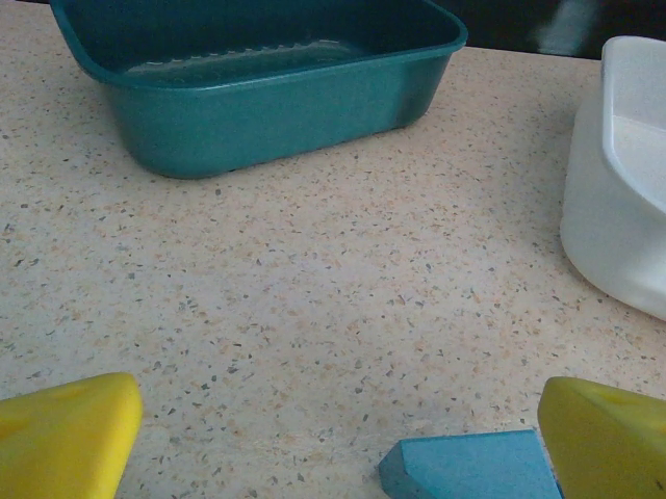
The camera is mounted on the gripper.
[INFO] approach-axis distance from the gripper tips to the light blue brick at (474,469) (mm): 13
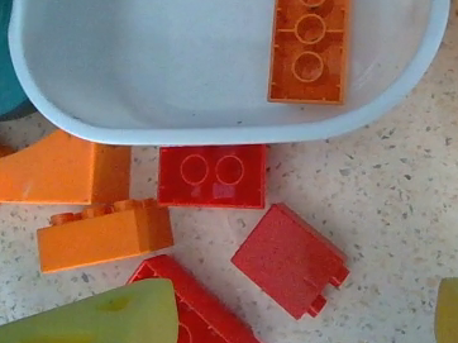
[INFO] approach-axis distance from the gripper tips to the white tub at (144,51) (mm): 165
